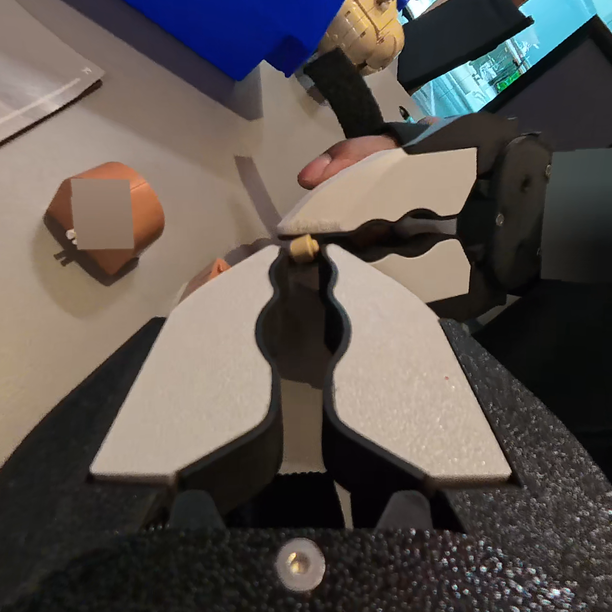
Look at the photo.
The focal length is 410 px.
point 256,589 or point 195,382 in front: Point 256,589.
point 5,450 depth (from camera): 113 mm.
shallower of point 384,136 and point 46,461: Point 46,461.
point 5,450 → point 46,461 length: 64 mm.
